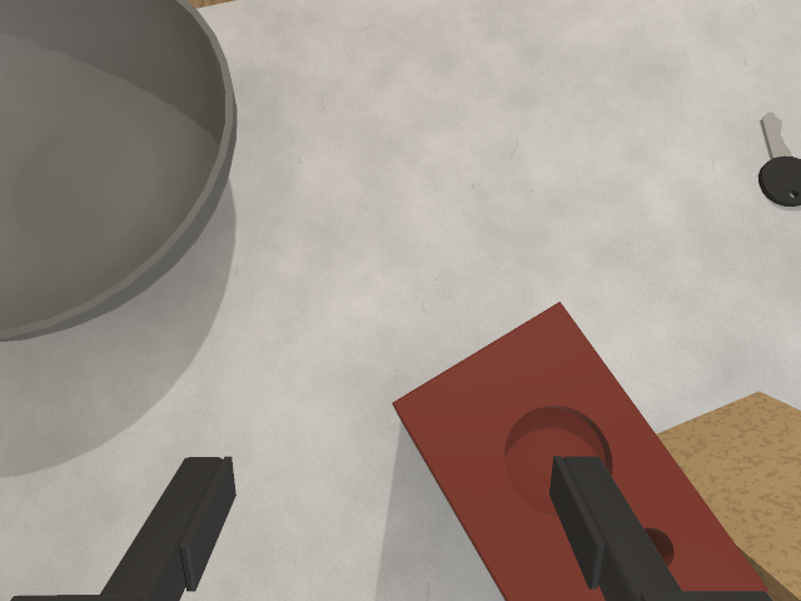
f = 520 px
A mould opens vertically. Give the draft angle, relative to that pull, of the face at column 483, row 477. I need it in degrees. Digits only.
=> 90
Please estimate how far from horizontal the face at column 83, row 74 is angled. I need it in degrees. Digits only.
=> 31
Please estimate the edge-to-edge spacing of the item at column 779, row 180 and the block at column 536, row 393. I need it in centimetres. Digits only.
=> 13.6
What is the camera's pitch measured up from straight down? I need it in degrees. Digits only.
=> 17
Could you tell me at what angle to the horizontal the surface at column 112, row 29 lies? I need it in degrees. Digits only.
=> 51
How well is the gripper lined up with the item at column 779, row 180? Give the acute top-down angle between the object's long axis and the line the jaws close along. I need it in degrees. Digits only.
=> 83
